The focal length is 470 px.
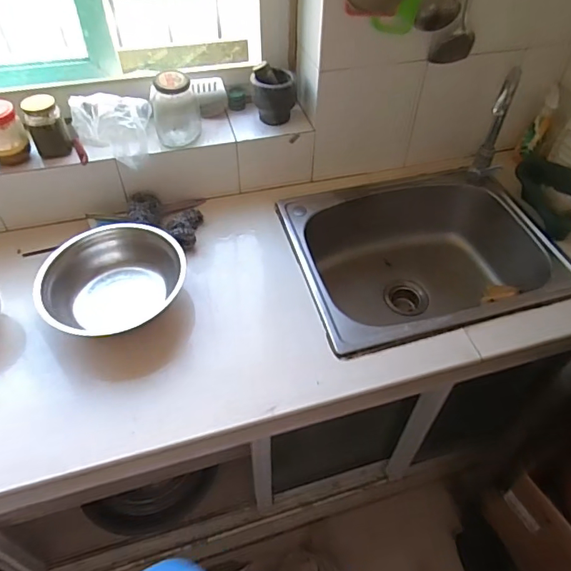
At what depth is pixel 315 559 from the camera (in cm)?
131.8

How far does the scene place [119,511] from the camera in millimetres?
1268

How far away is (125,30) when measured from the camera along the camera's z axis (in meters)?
1.16

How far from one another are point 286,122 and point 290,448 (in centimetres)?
83.7

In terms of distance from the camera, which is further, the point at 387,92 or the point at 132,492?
the point at 132,492

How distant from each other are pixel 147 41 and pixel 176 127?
395 millimetres

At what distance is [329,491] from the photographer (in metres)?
1.36

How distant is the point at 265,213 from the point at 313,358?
0.39 metres

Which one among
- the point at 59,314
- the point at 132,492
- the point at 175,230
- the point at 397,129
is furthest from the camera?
the point at 132,492

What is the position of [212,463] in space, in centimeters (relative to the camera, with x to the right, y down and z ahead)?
(-18.6, 45.1, 129.9)

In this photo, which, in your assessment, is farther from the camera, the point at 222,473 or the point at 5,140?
the point at 222,473

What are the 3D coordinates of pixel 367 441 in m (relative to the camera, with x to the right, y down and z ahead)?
(0.227, 0.422, 1.354)

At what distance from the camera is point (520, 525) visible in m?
1.09

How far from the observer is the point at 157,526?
4.246ft

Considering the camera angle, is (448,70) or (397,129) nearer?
(448,70)

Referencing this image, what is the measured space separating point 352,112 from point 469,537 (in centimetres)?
116.9

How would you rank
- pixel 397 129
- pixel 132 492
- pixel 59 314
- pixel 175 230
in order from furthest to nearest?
pixel 132 492
pixel 397 129
pixel 175 230
pixel 59 314

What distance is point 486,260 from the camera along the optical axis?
3.910 feet

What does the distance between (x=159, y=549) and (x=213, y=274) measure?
75.7cm

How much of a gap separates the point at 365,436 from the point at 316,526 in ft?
0.85

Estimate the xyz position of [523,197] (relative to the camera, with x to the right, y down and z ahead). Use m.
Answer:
(0.586, -0.218, 1.123)

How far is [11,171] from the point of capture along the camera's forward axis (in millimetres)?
974

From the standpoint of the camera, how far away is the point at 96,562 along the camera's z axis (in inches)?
52.10
